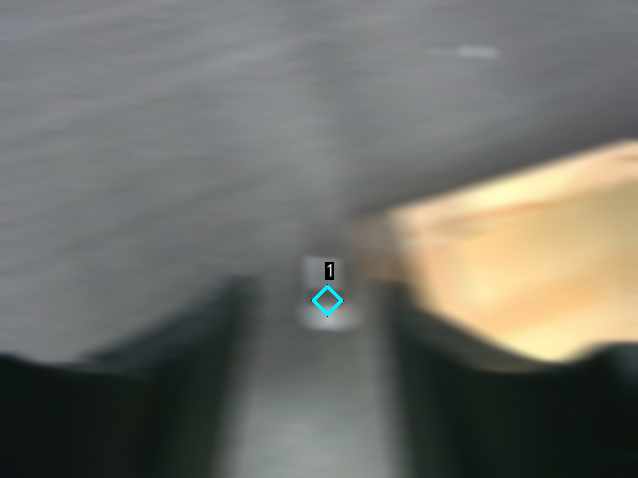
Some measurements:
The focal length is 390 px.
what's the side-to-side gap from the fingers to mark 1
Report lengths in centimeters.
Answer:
0.6 cm right
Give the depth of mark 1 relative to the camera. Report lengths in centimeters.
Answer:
16.8 cm
